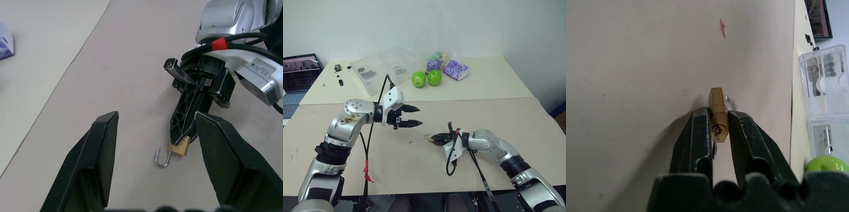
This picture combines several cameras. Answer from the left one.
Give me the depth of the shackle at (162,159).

approx. 18.6 cm

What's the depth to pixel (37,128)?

approx. 23.4 cm

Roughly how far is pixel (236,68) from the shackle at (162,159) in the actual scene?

approx. 12.0 cm

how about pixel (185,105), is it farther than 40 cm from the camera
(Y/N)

N

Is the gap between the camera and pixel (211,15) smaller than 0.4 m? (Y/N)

Y

